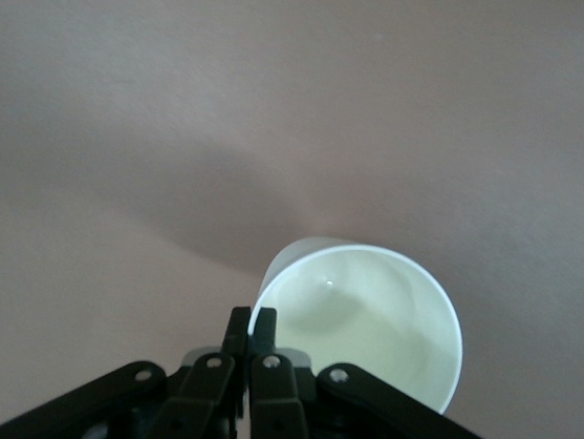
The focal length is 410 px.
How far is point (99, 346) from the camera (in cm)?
29.7
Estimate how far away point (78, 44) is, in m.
0.272
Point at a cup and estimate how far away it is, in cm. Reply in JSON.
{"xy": [360, 305], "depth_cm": 20.6}
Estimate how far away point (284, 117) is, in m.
0.269
